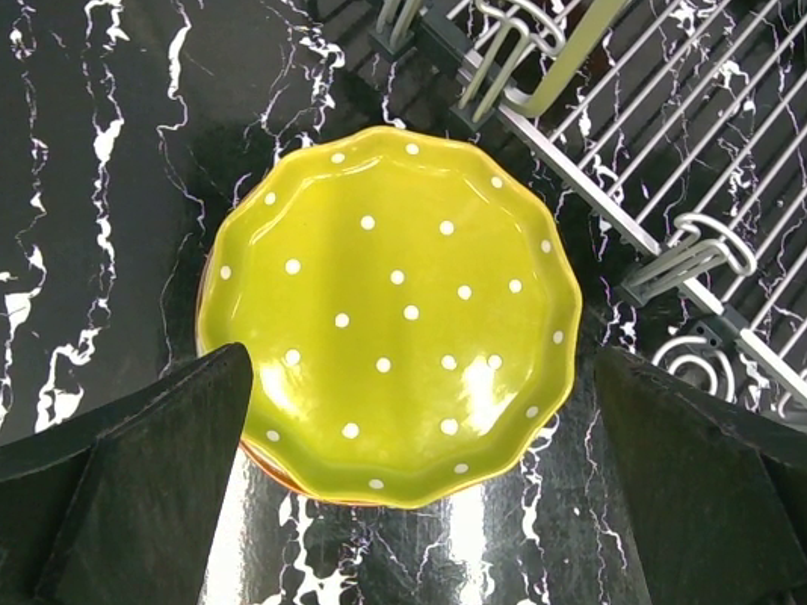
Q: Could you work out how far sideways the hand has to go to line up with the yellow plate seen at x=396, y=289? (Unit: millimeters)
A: 19 millimeters to the left
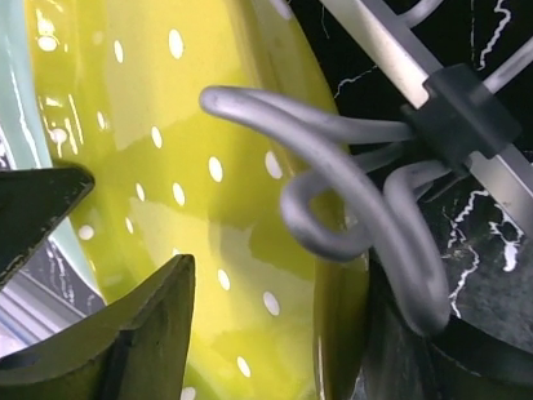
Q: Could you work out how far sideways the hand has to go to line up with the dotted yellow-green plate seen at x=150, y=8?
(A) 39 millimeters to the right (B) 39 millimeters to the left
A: B
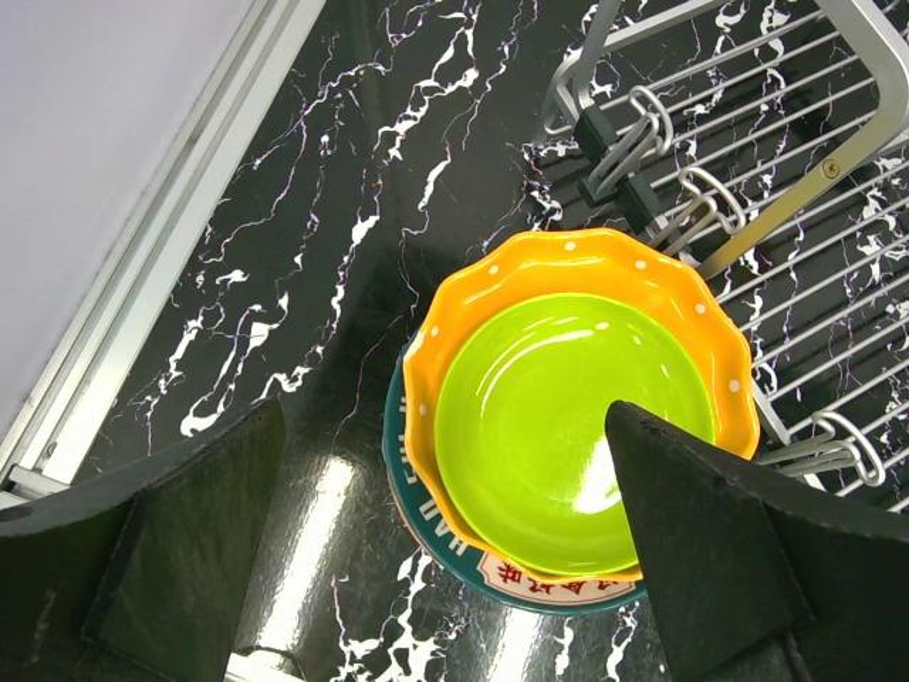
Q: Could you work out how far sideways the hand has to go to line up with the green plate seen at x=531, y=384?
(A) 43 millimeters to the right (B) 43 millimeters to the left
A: A
